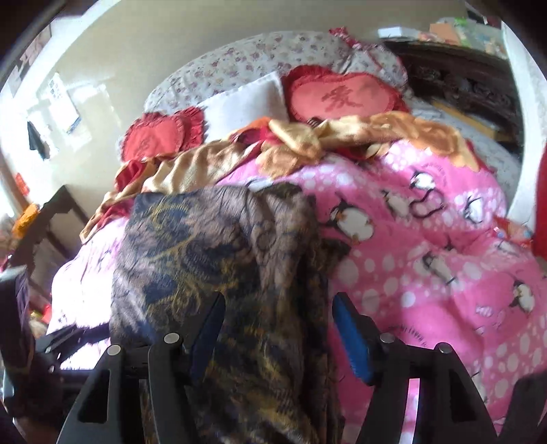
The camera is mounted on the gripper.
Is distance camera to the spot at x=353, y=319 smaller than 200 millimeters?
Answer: yes
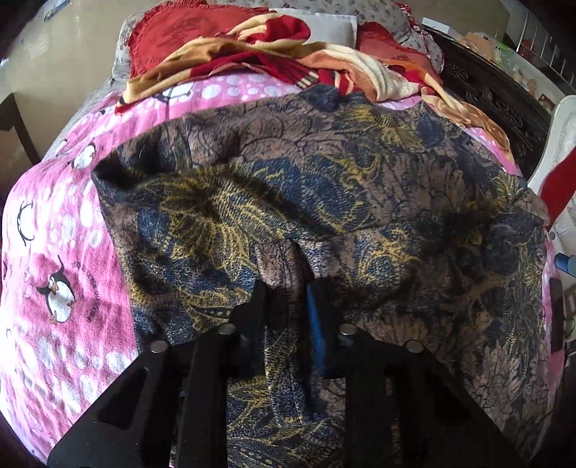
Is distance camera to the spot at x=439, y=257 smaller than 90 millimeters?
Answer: no
